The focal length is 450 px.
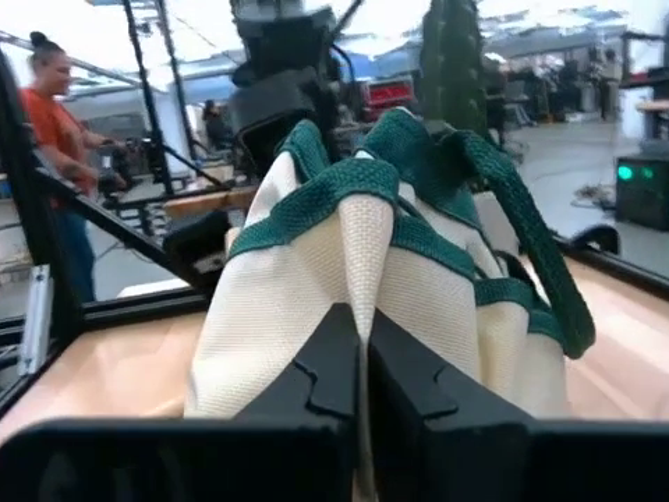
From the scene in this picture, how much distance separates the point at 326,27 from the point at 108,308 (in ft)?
1.828

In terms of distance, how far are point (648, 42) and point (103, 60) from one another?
4680mm

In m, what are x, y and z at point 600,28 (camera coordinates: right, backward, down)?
(2.466, -4.263, -2.068)

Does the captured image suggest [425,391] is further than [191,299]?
No

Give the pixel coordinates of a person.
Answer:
(53, 154)

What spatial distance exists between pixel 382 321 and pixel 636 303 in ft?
1.689

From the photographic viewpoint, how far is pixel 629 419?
349 millimetres

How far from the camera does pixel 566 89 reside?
450.1 centimetres

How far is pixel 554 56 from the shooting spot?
443.9cm

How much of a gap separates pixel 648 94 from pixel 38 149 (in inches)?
171.60

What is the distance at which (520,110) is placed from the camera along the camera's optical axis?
15.467 feet

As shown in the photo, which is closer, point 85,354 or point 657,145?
point 85,354

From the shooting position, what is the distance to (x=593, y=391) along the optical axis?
37.0cm

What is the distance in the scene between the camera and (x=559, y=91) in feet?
14.862

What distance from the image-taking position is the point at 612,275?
0.571 meters

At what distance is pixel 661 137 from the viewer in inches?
138.30

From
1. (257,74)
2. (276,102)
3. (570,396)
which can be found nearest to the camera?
(276,102)

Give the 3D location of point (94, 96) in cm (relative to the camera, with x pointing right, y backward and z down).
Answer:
(-211.8, -386.3, -135.6)
